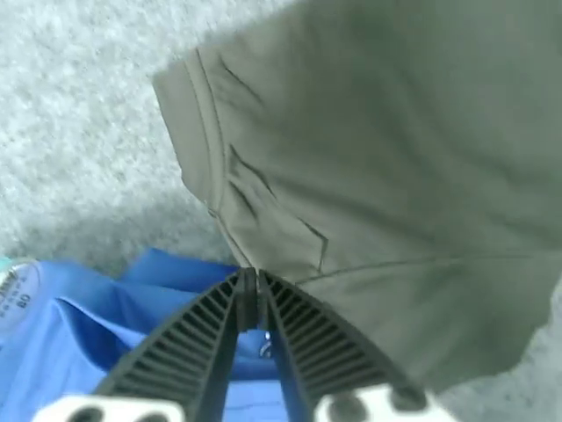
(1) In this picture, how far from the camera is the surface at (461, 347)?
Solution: 8.0 inches
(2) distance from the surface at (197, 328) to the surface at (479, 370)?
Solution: 6.7 inches
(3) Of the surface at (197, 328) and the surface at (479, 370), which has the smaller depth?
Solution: the surface at (197, 328)
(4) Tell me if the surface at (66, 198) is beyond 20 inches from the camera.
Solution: no
